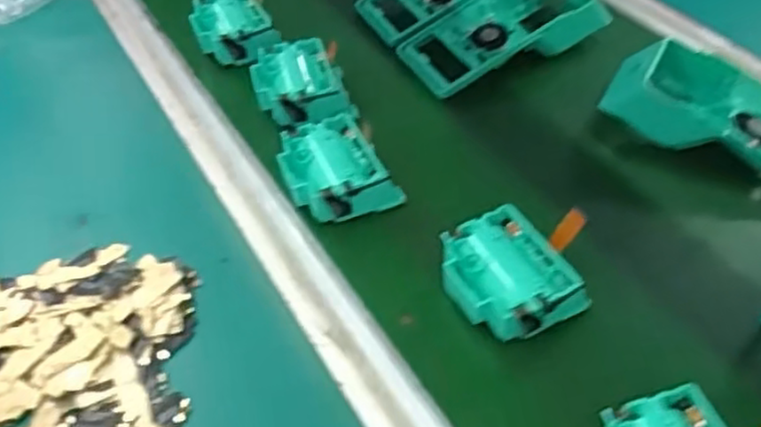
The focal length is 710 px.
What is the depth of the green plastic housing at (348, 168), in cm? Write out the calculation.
Endpoints: (285, 187), (378, 157)
Real size ≈ 7.3 cm
Size in pixels = √((378 − 285)² + (187 − 157)²) = 98 px
Distance from the camera = focal length × real size / size in pixels = 710 × 7.3 / 98 = 52.9 cm
